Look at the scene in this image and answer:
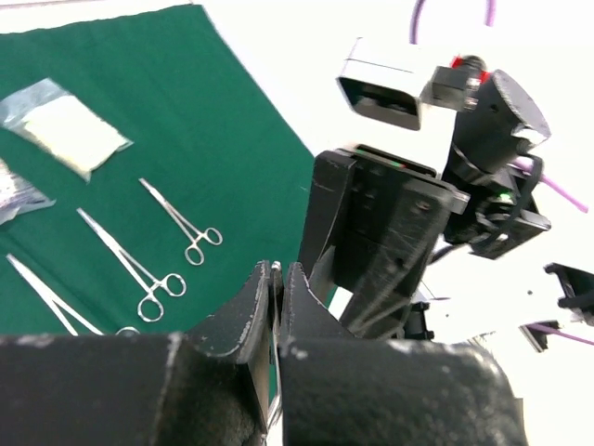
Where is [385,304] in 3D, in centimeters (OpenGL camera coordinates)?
(5.3, -4.5, -21.3)

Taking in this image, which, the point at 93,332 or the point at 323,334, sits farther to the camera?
the point at 93,332

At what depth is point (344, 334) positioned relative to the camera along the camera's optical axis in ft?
0.249

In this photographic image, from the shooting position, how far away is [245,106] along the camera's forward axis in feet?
2.332

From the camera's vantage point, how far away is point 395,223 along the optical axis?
0.628ft

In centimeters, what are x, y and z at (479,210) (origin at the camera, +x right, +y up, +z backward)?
(13.7, 1.2, -27.0)

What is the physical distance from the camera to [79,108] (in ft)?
1.501

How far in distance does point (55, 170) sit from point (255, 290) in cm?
41.7

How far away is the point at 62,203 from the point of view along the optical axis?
41.0 centimetres

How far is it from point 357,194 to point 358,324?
7.4cm

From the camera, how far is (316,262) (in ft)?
0.686

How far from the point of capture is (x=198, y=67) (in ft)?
2.169

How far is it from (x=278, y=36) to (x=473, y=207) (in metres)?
0.630

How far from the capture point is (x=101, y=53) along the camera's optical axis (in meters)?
0.526

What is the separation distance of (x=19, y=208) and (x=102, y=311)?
13.4 centimetres

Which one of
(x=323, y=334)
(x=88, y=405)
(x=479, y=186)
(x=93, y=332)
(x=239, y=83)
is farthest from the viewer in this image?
(x=239, y=83)

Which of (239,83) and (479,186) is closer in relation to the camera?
(479,186)
